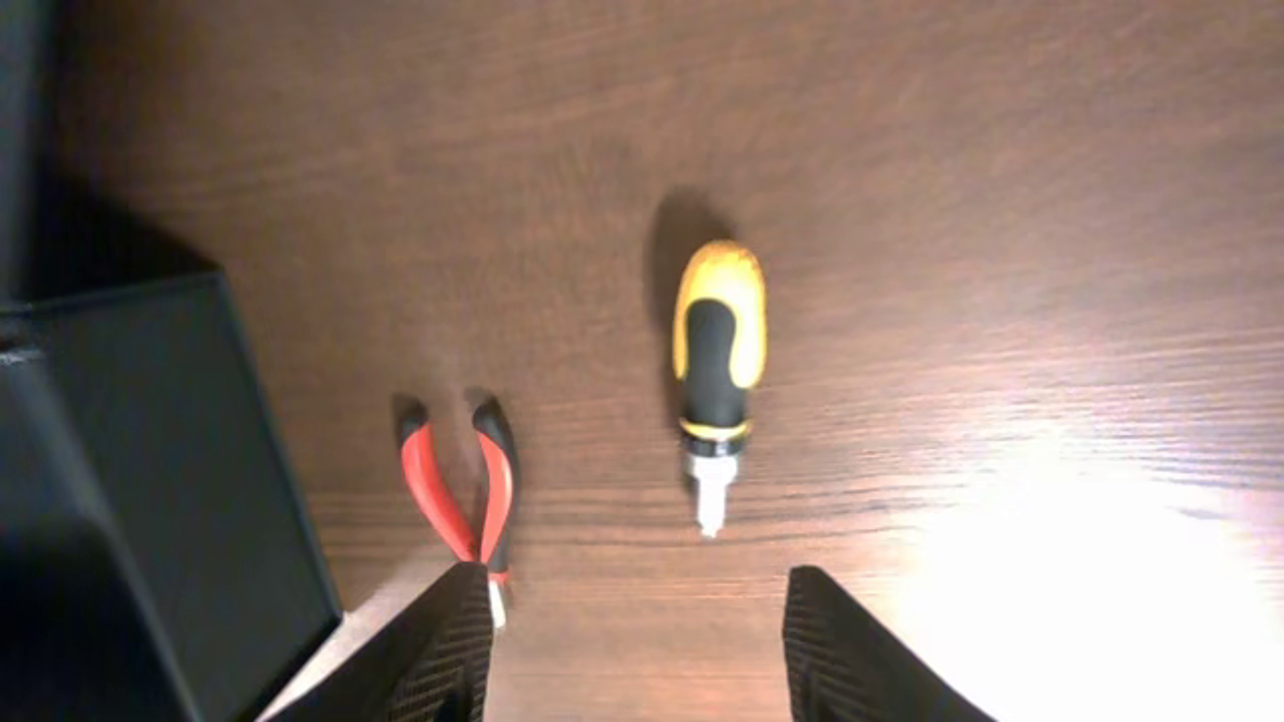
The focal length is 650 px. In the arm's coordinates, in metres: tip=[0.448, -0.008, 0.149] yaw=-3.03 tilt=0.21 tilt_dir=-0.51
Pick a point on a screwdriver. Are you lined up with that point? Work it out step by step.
Screwdriver: pixel (719, 317)
Where the gripper would land: (705, 345)
Gap right in the image ≈ 0.004 m
Gap up in the image ≈ 0.011 m
Image right, in the arm's axes = (cos(yaw), sin(yaw)) = (cos(-3.03), sin(-3.03)) = (-0.994, -0.111)
Image up, in the arm's axes = (-sin(yaw), cos(yaw)) = (0.111, -0.994)
Move = gap right × image right + gap up × image up = 0.004 × (-0.994, -0.111) + 0.011 × (0.111, -0.994) = (-0.003, -0.011) m
New position = tip + move = (0.448, -0.008) + (-0.003, -0.011) = (0.445, -0.019) m
Length of the move = √((-0.003)² + (-0.011)²) = 0.011 m
Lined up (within 0.02 m)? 0.011 < 0.02, so yes
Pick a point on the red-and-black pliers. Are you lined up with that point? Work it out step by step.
Red-and-black pliers: pixel (434, 500)
Where the gripper would land: (705, 345)
Gap right in the image ≈ -0.115 m
Gap up in the image ≈ -0.082 m
Image right, in the arm's axes = (cos(yaw), sin(yaw)) = (cos(-3.03), sin(-3.03)) = (-0.994, -0.111)
Image up, in the arm's axes = (-sin(yaw), cos(yaw)) = (0.111, -0.994)
Move = gap right × image right + gap up × image up = -0.115 × (-0.994, -0.111) + (-0.082) × (0.111, -0.994) = (0.105, 0.094) m
New position = tip + move = (0.448, -0.008) + (0.105, 0.094) = (0.553, 0.086) m
Length of the move = √(0.105² + 0.094²) = 0.141 m
Lined up (within 0.02 m)? 0.141 ≥ 0.02, so no
